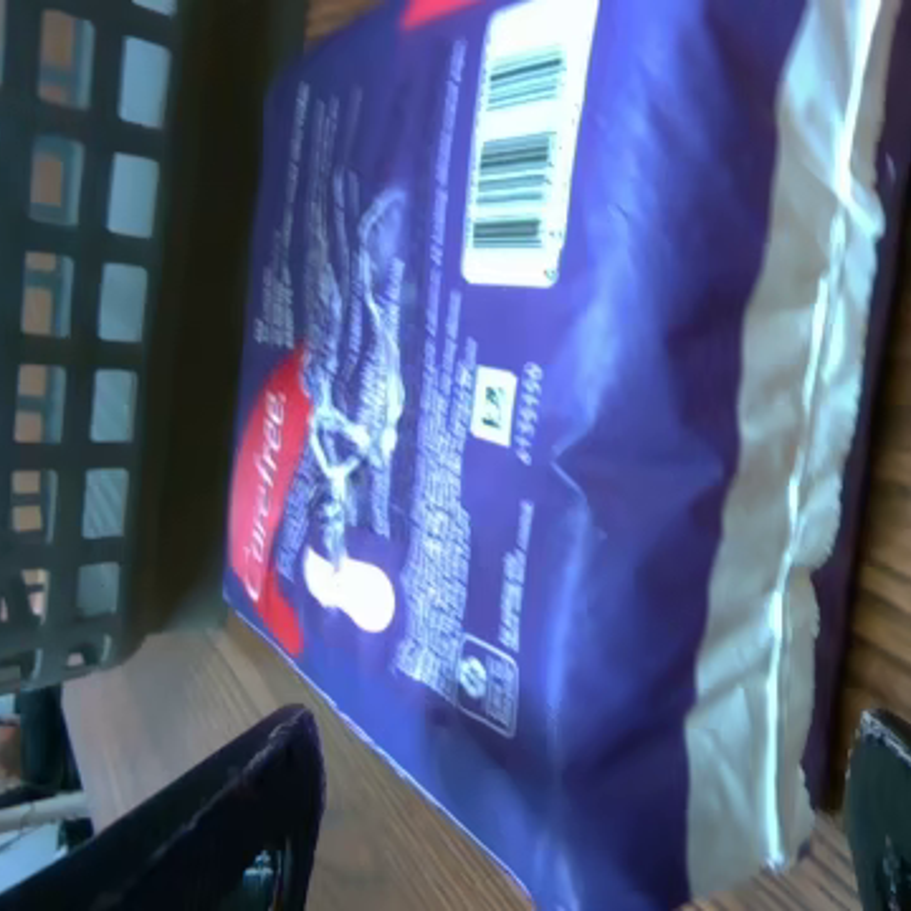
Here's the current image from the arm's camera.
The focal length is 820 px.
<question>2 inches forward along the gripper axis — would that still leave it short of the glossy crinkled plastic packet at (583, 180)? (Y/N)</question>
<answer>N</answer>
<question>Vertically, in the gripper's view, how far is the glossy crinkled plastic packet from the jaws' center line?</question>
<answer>Up 2.4 inches</answer>
